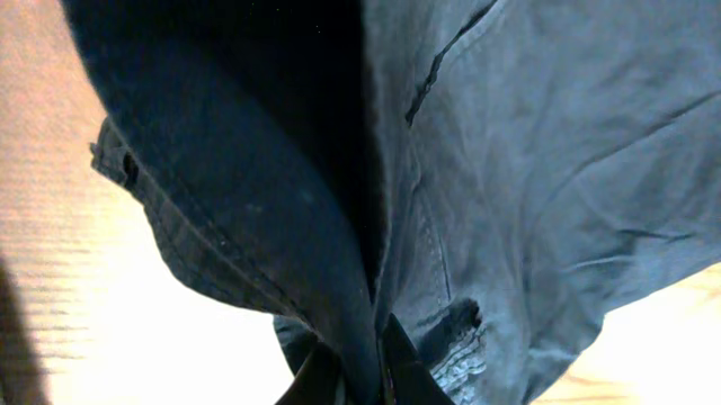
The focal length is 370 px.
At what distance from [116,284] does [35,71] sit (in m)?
0.101

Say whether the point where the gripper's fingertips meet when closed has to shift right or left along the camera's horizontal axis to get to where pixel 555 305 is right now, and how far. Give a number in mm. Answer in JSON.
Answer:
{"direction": "right", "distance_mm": 158}

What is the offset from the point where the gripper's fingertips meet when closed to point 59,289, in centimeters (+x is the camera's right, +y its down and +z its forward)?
(-14.3, 0.7, 7.6)

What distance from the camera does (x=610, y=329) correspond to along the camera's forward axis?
29.9 cm

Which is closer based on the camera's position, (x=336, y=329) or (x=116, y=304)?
(x=336, y=329)

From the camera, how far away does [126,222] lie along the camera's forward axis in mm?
176

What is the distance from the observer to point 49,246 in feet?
0.550

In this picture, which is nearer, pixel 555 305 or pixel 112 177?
pixel 112 177

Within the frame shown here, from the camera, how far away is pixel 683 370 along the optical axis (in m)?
0.337

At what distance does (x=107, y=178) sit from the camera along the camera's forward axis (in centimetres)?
17.1

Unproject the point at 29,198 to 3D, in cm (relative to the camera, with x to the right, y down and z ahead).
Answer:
(-15.0, -0.2, 16.3)

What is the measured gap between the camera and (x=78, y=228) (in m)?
0.170

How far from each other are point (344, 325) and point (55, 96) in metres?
0.170

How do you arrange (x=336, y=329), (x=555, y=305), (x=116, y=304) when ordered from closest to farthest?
1. (x=336, y=329)
2. (x=116, y=304)
3. (x=555, y=305)

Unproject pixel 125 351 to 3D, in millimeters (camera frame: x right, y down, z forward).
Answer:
(-122, 76, 185)

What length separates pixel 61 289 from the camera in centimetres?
17.2

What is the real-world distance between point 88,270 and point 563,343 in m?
0.328

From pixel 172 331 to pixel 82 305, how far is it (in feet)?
0.141

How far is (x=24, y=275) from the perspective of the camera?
166mm

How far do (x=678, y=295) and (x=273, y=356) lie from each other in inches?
13.70

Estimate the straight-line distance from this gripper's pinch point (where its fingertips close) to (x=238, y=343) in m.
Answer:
0.135

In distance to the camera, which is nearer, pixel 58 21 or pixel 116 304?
pixel 58 21

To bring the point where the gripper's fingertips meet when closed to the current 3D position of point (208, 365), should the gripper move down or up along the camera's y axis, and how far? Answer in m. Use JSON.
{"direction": "down", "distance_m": 0.055}

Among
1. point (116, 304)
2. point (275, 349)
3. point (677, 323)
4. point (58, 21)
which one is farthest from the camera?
point (677, 323)

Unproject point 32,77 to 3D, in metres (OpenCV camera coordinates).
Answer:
(-0.143, -0.055, 0.157)

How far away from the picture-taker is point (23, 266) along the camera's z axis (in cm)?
16.6
